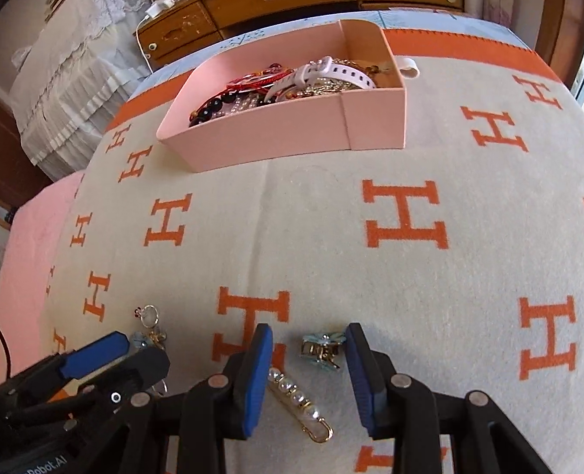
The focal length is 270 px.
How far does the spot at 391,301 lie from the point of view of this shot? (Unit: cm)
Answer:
The estimated depth of the spot at 391,301 from the camera is 12.4cm.
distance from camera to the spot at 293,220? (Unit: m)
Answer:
The spot at 293,220 is at a depth of 0.160m.
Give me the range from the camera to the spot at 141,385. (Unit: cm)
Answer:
Seen from the camera, the spot at 141,385 lies at a depth of 10.3cm.
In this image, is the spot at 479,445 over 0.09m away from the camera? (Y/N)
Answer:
N
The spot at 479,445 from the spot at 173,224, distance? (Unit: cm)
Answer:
Measured point to point, the spot at 479,445 and the spot at 173,224 are 21.7cm apart.
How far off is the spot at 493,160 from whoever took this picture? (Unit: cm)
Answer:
The z-distance from the camera to the spot at 493,160 is 13.5cm.
